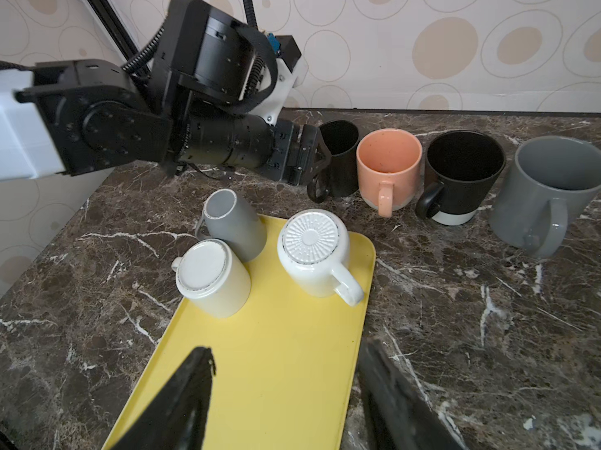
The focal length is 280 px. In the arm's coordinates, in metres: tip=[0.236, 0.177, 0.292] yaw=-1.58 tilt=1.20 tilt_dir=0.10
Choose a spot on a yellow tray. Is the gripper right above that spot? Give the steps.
Yellow tray: pixel (284, 348)
Where the gripper would land: (353, 425)
Offset right in the picture: about -0.076 m
Offset up in the picture: about 0.078 m
Picture right, in the arm's axes = (cos(yaw), sin(yaw)) = (cos(-1.58), sin(-1.58)) = (-0.009, -1.000)
Picture up, in the arm's axes = (-sin(yaw), cos(yaw)) = (1.000, -0.009)
Move = offset right * picture right + offset up * picture up = -0.076 * (-0.009, -1.000) + 0.078 * (1.000, -0.009) = (0.079, 0.075) m
Goal = tip + move = (0.236, 0.177) + (0.079, 0.075) = (0.315, 0.252) m
Length of the move = sqrt(0.079^2 + 0.075^2) = 0.109 m
Lined up (within 0.02 m)? 0.109 >= 0.02, so no
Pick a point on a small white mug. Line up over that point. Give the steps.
Small white mug: pixel (315, 236)
Where the gripper would land: (353, 425)
Offset right in the picture: about -0.012 m
Offset up in the picture: about 0.173 m
Picture right, in the arm's axes = (cos(yaw), sin(yaw)) = (cos(-1.58), sin(-1.58)) = (-0.009, -1.000)
Picture up, in the arm's axes = (-sin(yaw), cos(yaw)) = (1.000, -0.009)
Move = offset right * picture right + offset up * picture up = -0.012 * (-0.009, -1.000) + 0.173 * (1.000, -0.009) = (0.173, 0.010) m
Goal = tip + move = (0.236, 0.177) + (0.173, 0.010) = (0.409, 0.187) m
Length of the move = sqrt(0.173^2 + 0.010^2) = 0.173 m
Already lined up (within 0.02 m)? 0.173 >= 0.02, so no
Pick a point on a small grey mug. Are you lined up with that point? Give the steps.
Small grey mug: pixel (559, 171)
Where the gripper would land: (353, 425)
Offset right in the picture: about 0.285 m
Offset up in the picture: about 0.215 m
Picture right, in the arm's axes = (cos(yaw), sin(yaw)) = (cos(-1.58), sin(-1.58)) = (-0.009, -1.000)
Picture up, in the arm's axes = (-sin(yaw), cos(yaw)) = (1.000, -0.009)
Move = offset right * picture right + offset up * picture up = 0.285 * (-0.009, -1.000) + 0.215 * (1.000, -0.009) = (0.212, -0.287) m
Goal = tip + move = (0.236, 0.177) + (0.212, -0.287) = (0.448, -0.110) m
Length of the move = sqrt(0.212^2 + (-0.287)^2) = 0.357 m
Lined up (within 0.02 m)? 0.357 >= 0.02, so no
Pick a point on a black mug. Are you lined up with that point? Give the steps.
Black mug: pixel (466, 157)
Where the gripper would land: (353, 425)
Offset right in the picture: about 0.207 m
Offset up in the picture: about 0.271 m
Picture right, in the arm's axes = (cos(yaw), sin(yaw)) = (cos(-1.58), sin(-1.58)) = (-0.009, -1.000)
Picture up, in the arm's axes = (-sin(yaw), cos(yaw)) = (1.000, -0.009)
Move = offset right * picture right + offset up * picture up = 0.207 * (-0.009, -1.000) + 0.271 * (1.000, -0.009) = (0.269, -0.209) m
Goal = tip + move = (0.236, 0.177) + (0.269, -0.209) = (0.505, -0.032) m
Length of the move = sqrt(0.269^2 + (-0.209)^2) = 0.341 m
Lined up (within 0.02 m)? 0.341 >= 0.02, so no
